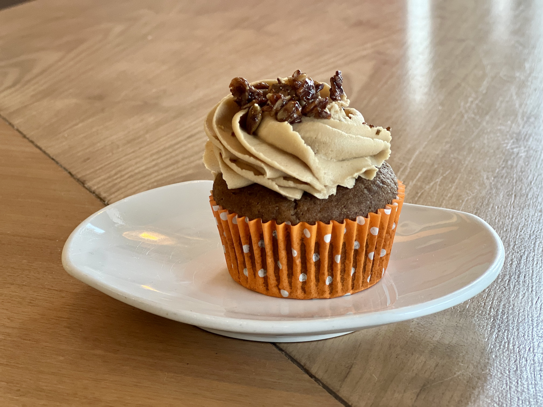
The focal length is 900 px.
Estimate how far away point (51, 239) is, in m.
0.366
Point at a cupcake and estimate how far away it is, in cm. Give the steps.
Position in the image: (301, 189)
Edges: (262, 81), (339, 294)
Size in pixels = √((339 − 262)² + (294 − 81)²) = 226 px
Actual size ≈ 8.1 cm
Depth = focal length × actual size / size in pixels = 900 × 8.1 / 226 = 32.3 cm
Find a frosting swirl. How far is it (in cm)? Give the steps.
Position in the image: (294, 150)
Edges: (206, 147), (389, 152)
Size in pixels = √((389 − 206)² + (152 − 147)²) = 183 px
Actual size ≈ 6.4 cm
Depth = focal length × actual size / size in pixels = 900 × 6.4 / 183 = 31.5 cm
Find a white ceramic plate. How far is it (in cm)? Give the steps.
Position in the image: (206, 294)
Edges: (62, 259), (492, 278)
Size in pixels = √((492 − 62)² + (278 − 259)²) = 430 px
Actual size ≈ 15.6 cm
Depth = focal length × actual size / size in pixels = 900 × 15.6 / 430 = 32.7 cm
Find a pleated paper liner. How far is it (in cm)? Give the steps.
Position in the image: (308, 252)
Edges: (225, 255), (390, 249)
Size in pixels = √((390 − 225)² + (255 − 249)²) = 165 px
Actual size ≈ 6.0 cm
Depth = focal length × actual size / size in pixels = 900 × 6.0 / 165 = 32.7 cm
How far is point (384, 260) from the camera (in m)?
0.333
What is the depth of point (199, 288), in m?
0.326
